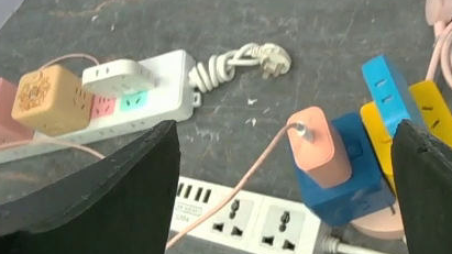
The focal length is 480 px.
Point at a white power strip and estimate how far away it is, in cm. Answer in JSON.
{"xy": [267, 227], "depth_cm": 39.7}
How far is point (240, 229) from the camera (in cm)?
40.5
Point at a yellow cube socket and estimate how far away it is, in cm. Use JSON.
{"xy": [51, 109], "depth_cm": 48.6}
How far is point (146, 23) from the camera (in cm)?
63.3
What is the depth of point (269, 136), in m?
0.48
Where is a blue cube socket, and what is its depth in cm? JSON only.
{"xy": [355, 199], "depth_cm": 34.1}
